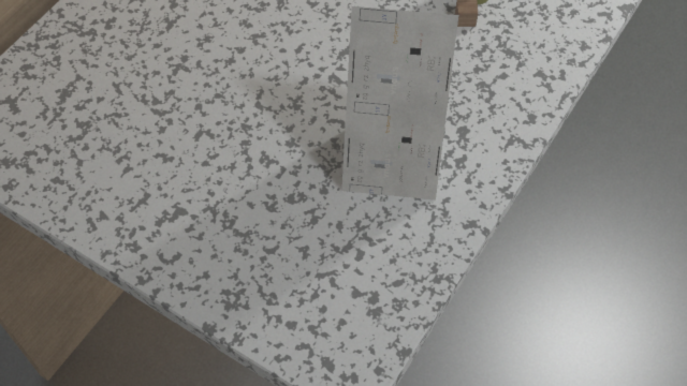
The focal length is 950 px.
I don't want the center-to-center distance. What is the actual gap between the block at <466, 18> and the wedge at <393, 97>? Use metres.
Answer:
roughly 0.161 m
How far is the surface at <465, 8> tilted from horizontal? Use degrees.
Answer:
roughly 2°
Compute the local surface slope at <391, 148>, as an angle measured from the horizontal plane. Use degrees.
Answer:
roughly 67°
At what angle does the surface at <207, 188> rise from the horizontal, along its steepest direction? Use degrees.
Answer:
roughly 0°
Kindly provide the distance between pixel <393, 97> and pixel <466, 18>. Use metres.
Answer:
roughly 0.233 m
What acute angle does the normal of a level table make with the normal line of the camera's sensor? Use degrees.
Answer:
roughly 31°
